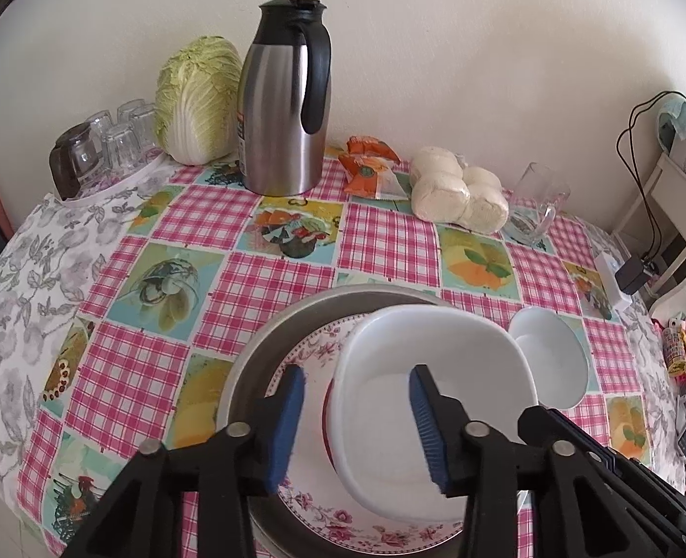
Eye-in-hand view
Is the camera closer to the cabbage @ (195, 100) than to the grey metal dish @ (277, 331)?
No.
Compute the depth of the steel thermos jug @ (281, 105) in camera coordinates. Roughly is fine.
314 millimeters.
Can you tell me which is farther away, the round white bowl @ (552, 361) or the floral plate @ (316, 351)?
The round white bowl.
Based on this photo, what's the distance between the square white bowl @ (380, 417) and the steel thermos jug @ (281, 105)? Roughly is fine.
340 millimeters.
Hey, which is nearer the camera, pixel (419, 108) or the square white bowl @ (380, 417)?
The square white bowl @ (380, 417).
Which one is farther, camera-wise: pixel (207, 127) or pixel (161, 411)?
Pixel (207, 127).
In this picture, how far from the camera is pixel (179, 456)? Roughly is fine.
64 millimeters.
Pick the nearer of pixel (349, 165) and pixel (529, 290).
Pixel (529, 290).
